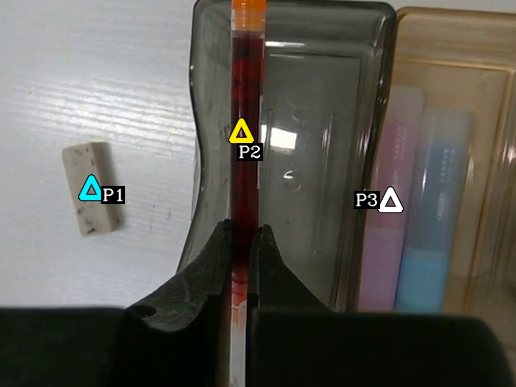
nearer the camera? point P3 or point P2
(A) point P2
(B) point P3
A
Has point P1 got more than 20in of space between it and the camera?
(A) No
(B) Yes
A
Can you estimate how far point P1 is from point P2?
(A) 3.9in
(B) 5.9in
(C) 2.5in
B
